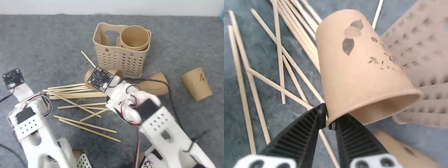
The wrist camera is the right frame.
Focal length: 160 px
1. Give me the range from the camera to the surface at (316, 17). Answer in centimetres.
26.6
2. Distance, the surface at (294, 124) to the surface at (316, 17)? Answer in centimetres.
21.3
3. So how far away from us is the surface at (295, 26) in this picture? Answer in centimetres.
25.2
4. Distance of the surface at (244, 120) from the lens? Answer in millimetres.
214
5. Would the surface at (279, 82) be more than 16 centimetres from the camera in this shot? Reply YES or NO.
YES
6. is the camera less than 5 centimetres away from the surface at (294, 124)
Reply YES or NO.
NO
